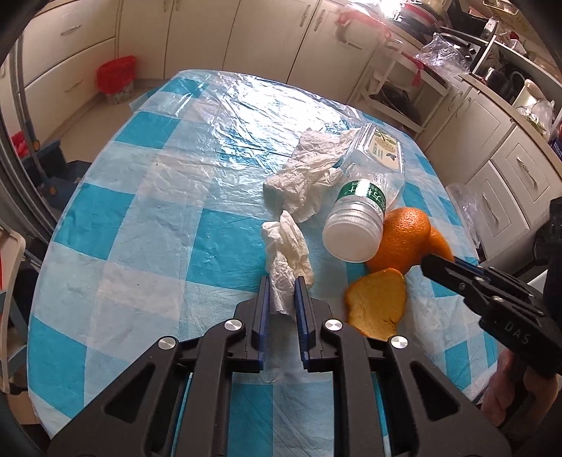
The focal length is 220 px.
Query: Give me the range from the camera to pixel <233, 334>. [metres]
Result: 0.072
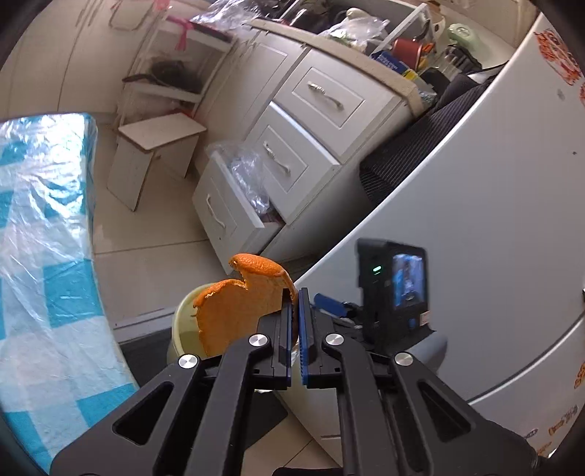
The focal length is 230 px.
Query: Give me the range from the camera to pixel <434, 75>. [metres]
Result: 0.561
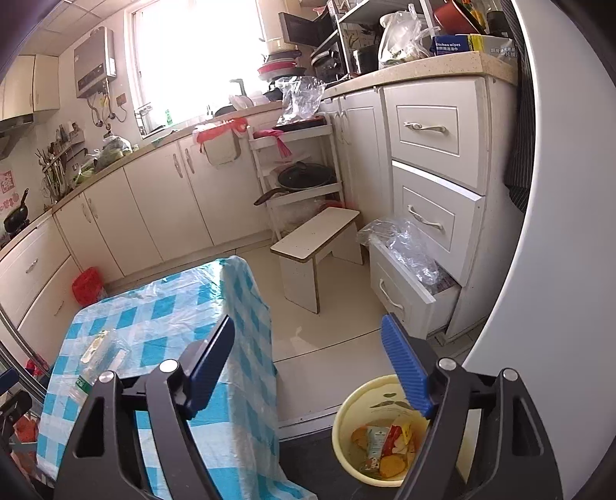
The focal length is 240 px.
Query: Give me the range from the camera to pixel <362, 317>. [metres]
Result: 0.829
